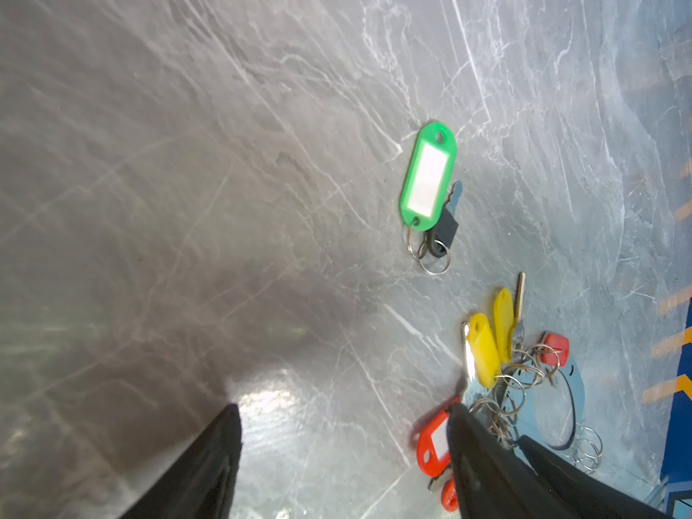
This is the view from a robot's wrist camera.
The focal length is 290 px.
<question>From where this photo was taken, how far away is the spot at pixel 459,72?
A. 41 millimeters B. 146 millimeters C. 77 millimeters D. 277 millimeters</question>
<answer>B.</answer>
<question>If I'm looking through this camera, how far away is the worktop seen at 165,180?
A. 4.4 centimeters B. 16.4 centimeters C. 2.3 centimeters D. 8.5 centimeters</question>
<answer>D.</answer>
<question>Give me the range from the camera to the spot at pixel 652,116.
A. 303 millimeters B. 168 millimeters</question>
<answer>A.</answer>
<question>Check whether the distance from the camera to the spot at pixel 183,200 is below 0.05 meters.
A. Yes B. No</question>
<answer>B.</answer>
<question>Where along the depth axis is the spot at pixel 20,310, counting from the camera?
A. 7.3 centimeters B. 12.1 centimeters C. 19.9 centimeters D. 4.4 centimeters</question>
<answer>A.</answer>
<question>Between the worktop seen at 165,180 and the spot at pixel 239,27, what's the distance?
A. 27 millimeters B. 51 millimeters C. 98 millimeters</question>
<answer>B.</answer>
